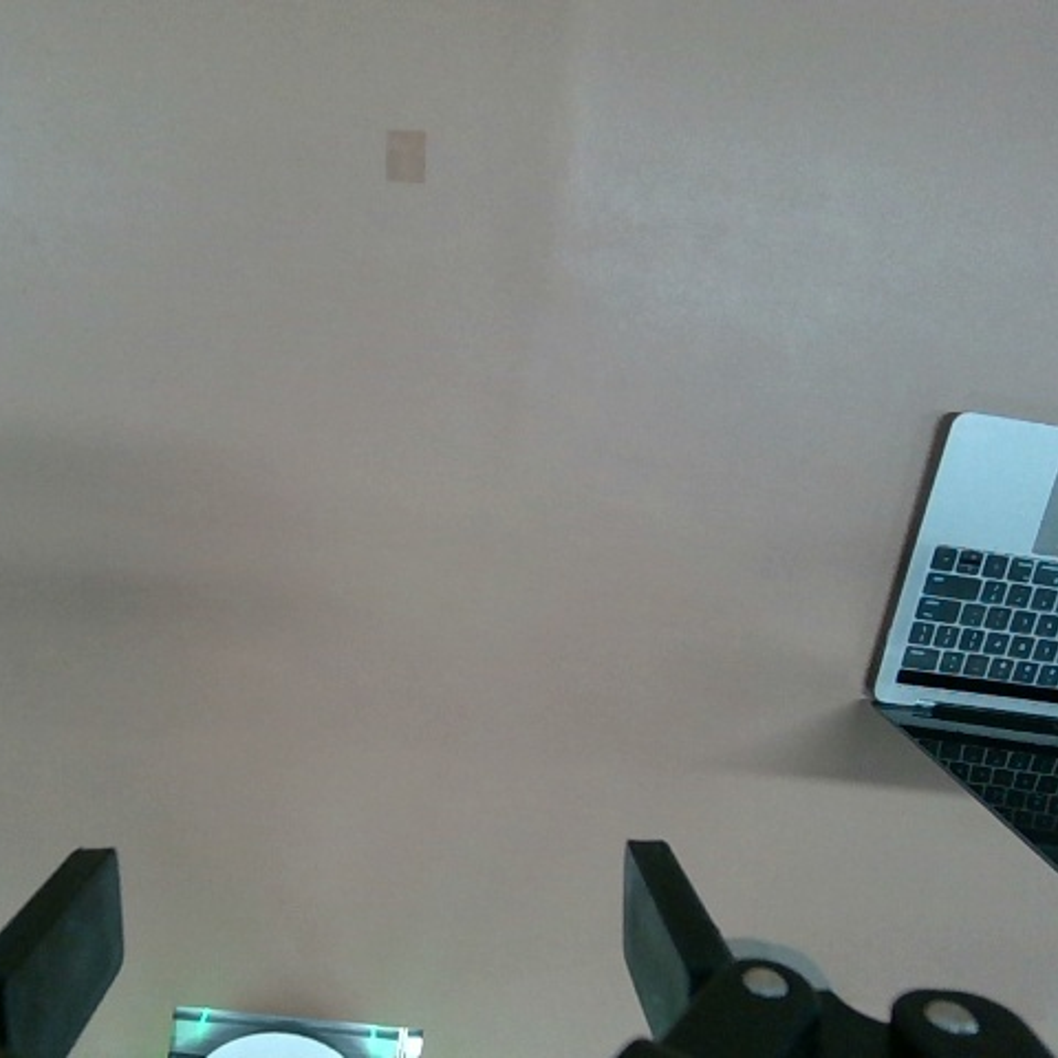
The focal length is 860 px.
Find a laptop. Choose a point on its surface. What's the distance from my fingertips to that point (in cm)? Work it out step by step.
Where the fingertips would meet: pixel (376, 861), depth ≈ 16.4 cm
Laptop: pixel (1003, 655), depth ≈ 60.5 cm
Ahead = object depth - fingertip depth = 60.5 - 16.4 = 44.1 cm
Right of the fingertips ≈ 42.1 cm
Down from the fingertips ≈ 2.1 cm
Total distance = sqrt(ahead^2 + right^2 + down^2) = sqrt(44.1^2 + 42.1^2 + 2.1^2) = 61.0 cm
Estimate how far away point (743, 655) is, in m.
0.604
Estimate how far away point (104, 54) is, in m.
0.498
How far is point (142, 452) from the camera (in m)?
0.556
